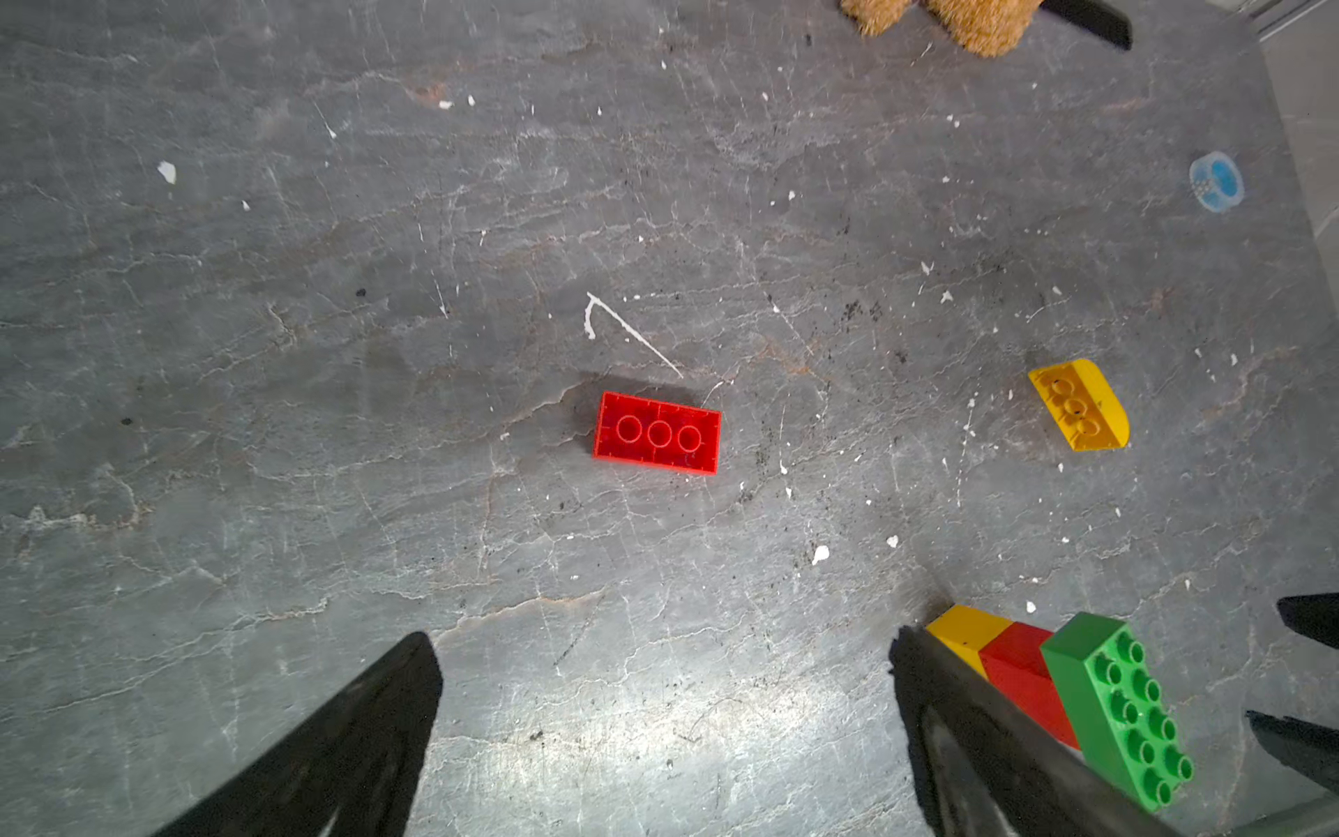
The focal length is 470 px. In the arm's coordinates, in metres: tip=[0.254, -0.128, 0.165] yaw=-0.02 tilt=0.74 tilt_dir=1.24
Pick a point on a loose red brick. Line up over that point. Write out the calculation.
Loose red brick: at (657, 434)
Spot straight below the gripper: (588, 577)
Error right in the image ≈ 0.032 m
Error up in the image ≈ 0.067 m
Image right, in the arm's axes = (cos(yaw), sin(yaw)) = (cos(-0.02), sin(-0.02)) = (1.000, -0.020)
Image up, in the arm's axes = (-sin(yaw), cos(yaw)) = (0.020, 1.000)
Move = error right * image right + error up * image up = 0.032 * (1.000, -0.020) + 0.067 * (0.020, 1.000) = (0.033, 0.066) m
Target = tip + move = (0.254, -0.128) + (0.033, 0.066) = (0.287, -0.062) m
Length of the move = sqrt(0.033^2 + 0.066^2) = 0.074 m
Lined up before the move (within 0.02 m)? 0.074 >= 0.02, so no
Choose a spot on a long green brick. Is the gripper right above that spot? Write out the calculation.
Long green brick: at (1115, 705)
Spot straight below the gripper: (588, 577)
Error right in the image ≈ 0.212 m
Error up in the image ≈ -0.046 m
Image right, in the arm's axes = (cos(yaw), sin(yaw)) = (cos(-0.02), sin(-0.02)) = (1.000, -0.020)
Image up, in the arm's axes = (-sin(yaw), cos(yaw)) = (0.020, 1.000)
Move = error right * image right + error up * image up = 0.212 * (1.000, -0.020) + (-0.046) * (0.020, 1.000) = (0.211, -0.050) m
Target = tip + move = (0.254, -0.128) + (0.211, -0.050) = (0.465, -0.178) m
Length of the move = sqrt(0.211^2 + (-0.050)^2) = 0.217 m
Lined up (within 0.02 m)? 0.217 >= 0.02, so no
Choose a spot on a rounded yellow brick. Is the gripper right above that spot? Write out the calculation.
Rounded yellow brick: at (1079, 404)
Spot straight below the gripper: (588, 577)
Error right in the image ≈ 0.337 m
Error up in the image ≈ 0.098 m
Image right, in the arm's axes = (cos(yaw), sin(yaw)) = (cos(-0.02), sin(-0.02)) = (1.000, -0.020)
Image up, in the arm's axes = (-sin(yaw), cos(yaw)) = (0.020, 1.000)
Move = error right * image right + error up * image up = 0.337 * (1.000, -0.020) + 0.098 * (0.020, 1.000) = (0.339, 0.091) m
Target = tip + move = (0.254, -0.128) + (0.339, 0.091) = (0.593, -0.037) m
Length of the move = sqrt(0.339^2 + 0.091^2) = 0.351 m
Lined up (within 0.02 m)? 0.351 >= 0.02, so no
